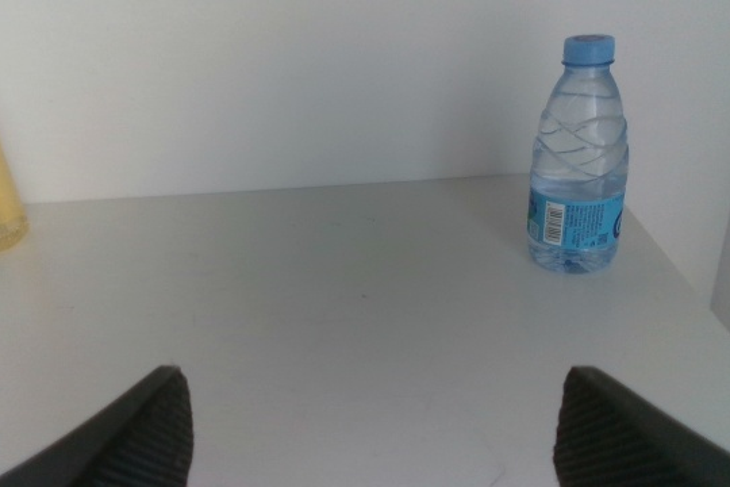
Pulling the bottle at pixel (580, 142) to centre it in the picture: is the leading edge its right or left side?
Left.
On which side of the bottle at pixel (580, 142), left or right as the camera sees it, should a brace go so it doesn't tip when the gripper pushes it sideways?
Right.
